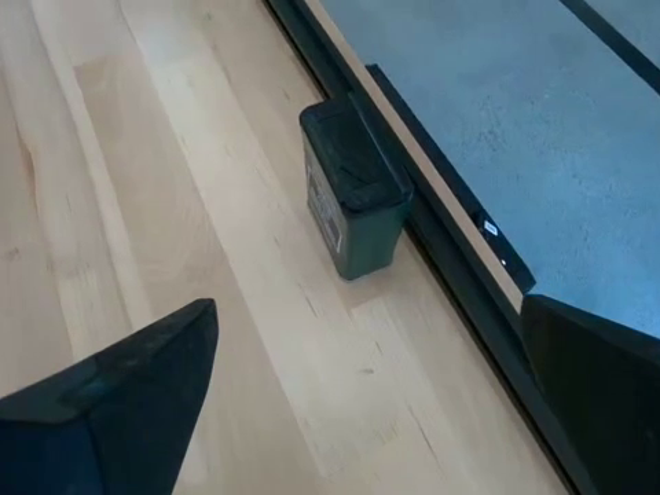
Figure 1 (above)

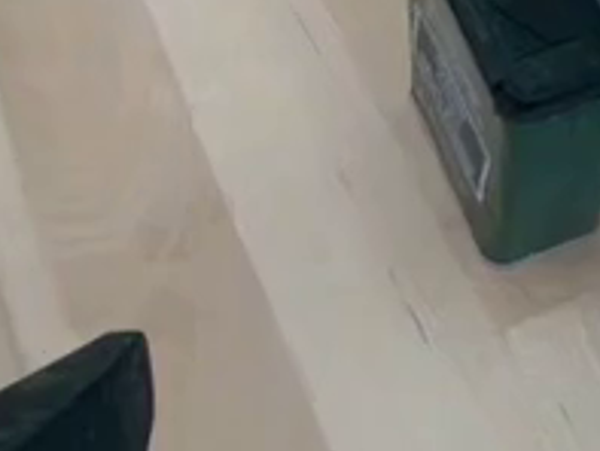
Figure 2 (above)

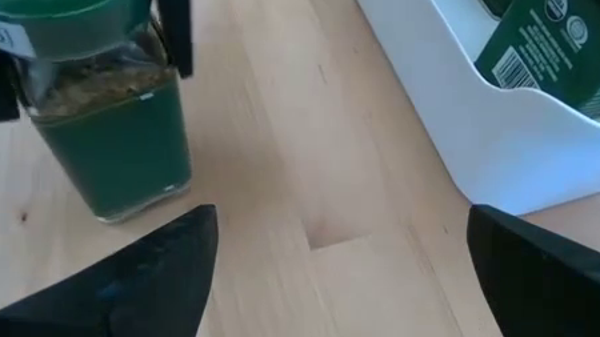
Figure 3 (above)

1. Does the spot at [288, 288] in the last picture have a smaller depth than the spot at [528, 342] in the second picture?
Yes
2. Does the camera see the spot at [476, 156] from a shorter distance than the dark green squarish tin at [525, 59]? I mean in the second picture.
No
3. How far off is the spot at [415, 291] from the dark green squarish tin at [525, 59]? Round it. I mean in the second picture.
~8 centimetres
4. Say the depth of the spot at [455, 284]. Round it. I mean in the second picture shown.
~24 centimetres
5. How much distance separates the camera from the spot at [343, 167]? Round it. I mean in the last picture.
~20 centimetres
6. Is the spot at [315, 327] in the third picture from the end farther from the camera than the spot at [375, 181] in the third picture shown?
Yes
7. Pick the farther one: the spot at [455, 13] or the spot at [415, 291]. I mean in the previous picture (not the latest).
The spot at [415, 291]
